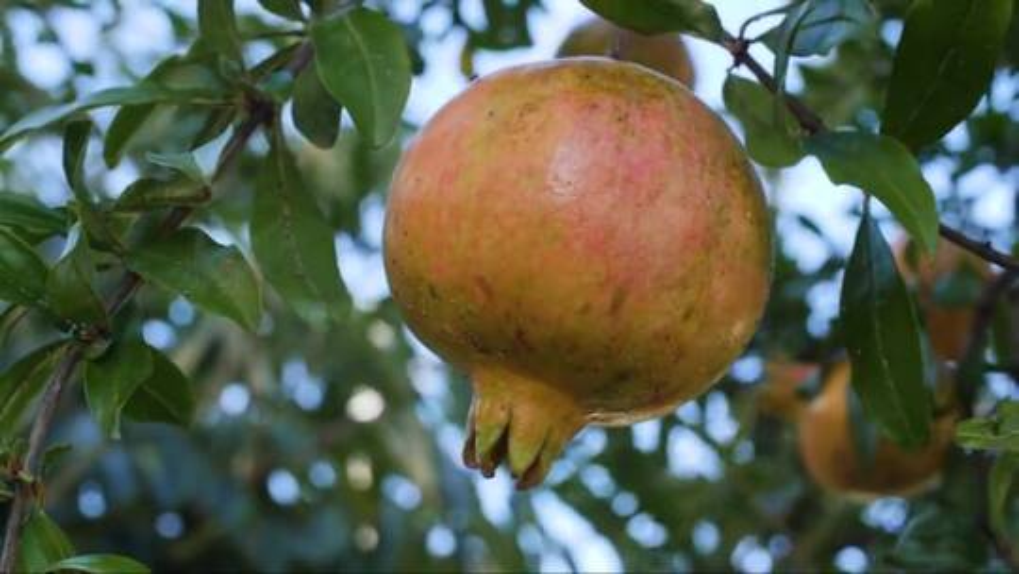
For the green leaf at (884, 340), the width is 2 cm.
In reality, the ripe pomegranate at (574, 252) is 8 cm wide.
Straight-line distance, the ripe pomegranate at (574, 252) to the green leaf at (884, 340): 12 cm.
